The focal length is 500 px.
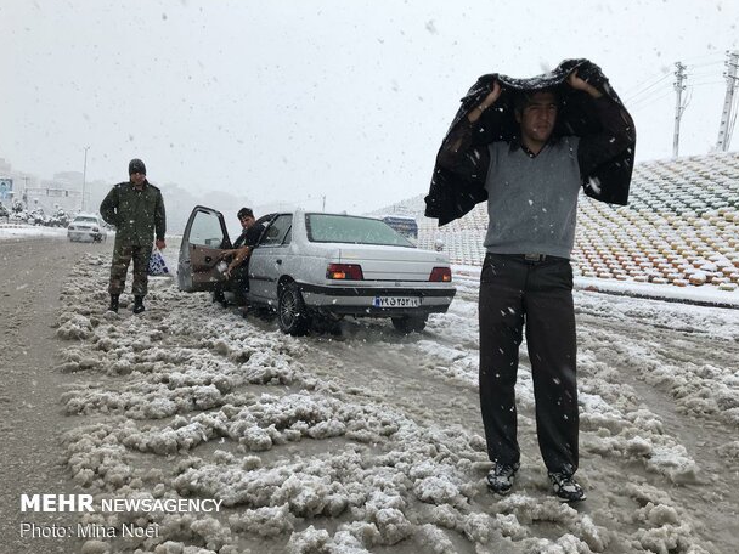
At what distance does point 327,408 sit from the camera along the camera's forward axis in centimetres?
320

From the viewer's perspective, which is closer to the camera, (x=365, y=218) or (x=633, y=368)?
(x=633, y=368)

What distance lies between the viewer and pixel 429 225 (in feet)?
111

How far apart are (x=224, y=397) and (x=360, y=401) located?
36.4 inches

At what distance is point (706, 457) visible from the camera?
113 inches

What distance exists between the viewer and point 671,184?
771 inches

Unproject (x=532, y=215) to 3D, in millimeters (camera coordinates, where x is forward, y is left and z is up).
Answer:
(2347, -774, 290)

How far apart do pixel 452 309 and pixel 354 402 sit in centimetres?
469

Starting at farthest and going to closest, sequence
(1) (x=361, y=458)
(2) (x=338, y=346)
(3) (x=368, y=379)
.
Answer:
(2) (x=338, y=346) → (3) (x=368, y=379) → (1) (x=361, y=458)

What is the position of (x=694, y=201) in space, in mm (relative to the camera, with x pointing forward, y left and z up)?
(16706, -10977, 2562)

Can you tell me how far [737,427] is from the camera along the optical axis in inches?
130

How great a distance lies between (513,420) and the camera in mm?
2433

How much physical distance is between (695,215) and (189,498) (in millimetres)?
17545

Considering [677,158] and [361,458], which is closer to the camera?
[361,458]

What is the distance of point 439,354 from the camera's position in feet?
16.2

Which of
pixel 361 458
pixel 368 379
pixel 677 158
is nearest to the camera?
pixel 361 458

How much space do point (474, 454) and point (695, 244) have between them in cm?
1358

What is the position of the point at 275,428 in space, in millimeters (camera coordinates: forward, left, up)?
(2884, 548, -880)

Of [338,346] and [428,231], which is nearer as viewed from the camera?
[338,346]

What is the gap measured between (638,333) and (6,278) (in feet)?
32.8

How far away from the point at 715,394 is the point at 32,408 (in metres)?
4.83

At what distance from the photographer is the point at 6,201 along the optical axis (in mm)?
60317

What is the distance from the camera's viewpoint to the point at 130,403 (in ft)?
10.4
